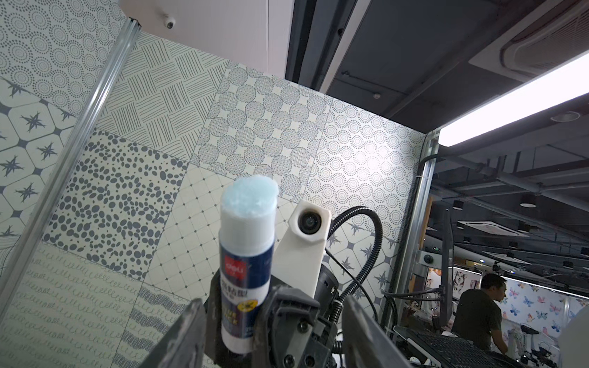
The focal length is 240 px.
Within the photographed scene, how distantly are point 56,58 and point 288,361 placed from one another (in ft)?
2.694

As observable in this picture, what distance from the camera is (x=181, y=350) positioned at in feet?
0.230

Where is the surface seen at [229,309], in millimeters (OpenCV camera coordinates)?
(-33, 58, 116)

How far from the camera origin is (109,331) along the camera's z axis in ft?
1.980

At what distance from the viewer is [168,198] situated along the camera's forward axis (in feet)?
2.186

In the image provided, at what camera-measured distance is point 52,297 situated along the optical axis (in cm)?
59.6

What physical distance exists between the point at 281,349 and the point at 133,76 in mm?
875

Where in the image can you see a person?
[479,306]

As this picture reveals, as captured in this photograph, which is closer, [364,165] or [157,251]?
[157,251]

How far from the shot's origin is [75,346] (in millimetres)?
589

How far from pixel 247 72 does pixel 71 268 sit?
0.743 metres

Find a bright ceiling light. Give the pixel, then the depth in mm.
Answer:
(524, 99), 505 mm

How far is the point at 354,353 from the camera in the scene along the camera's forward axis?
8.5 centimetres

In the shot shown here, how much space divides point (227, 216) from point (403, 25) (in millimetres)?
3272

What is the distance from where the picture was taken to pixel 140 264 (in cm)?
63.3

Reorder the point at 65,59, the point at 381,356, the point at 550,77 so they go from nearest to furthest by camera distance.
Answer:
the point at 381,356 → the point at 550,77 → the point at 65,59

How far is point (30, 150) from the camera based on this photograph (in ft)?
1.775

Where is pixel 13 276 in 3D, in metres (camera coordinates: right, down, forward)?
(-0.756, 0.234, 0.572)

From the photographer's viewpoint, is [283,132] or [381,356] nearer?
[381,356]
